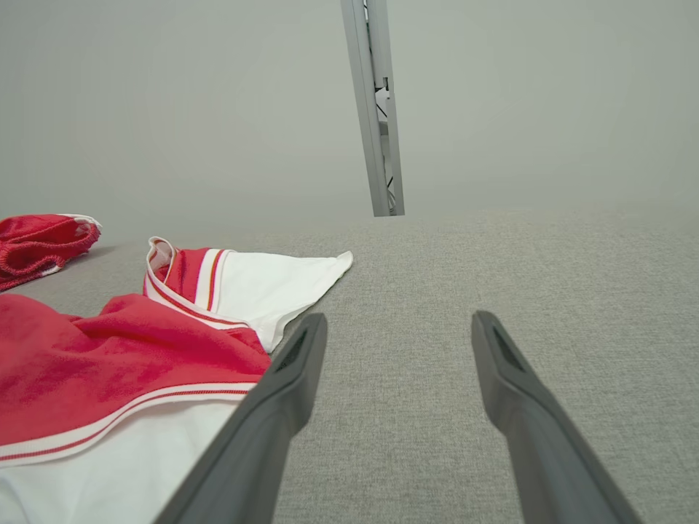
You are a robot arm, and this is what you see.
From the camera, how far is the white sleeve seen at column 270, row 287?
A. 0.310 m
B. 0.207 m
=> A
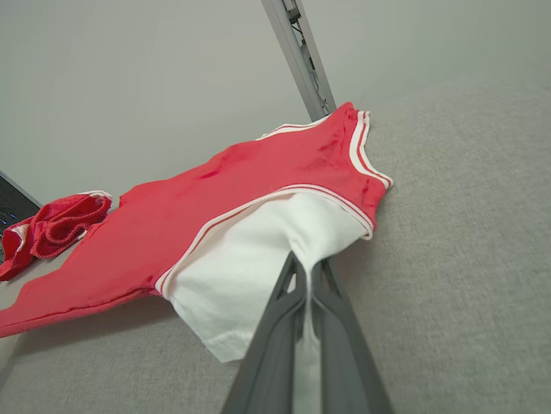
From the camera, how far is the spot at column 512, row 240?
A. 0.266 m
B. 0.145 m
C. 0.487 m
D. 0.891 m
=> B
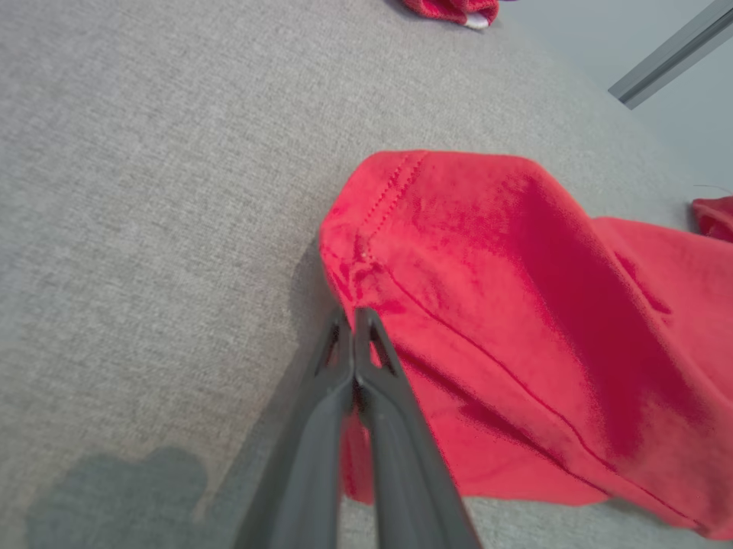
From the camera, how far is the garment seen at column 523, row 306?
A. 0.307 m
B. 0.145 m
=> B
